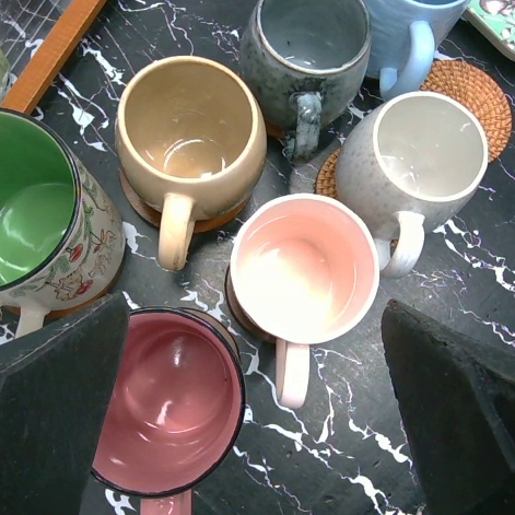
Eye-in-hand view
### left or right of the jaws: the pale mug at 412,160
right

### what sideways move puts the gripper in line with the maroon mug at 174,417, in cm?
left by 6 centimeters

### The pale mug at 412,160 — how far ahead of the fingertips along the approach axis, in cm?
19 centimeters

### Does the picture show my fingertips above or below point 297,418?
above

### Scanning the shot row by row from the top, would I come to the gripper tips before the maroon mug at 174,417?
yes

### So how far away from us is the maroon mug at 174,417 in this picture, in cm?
31 centimeters

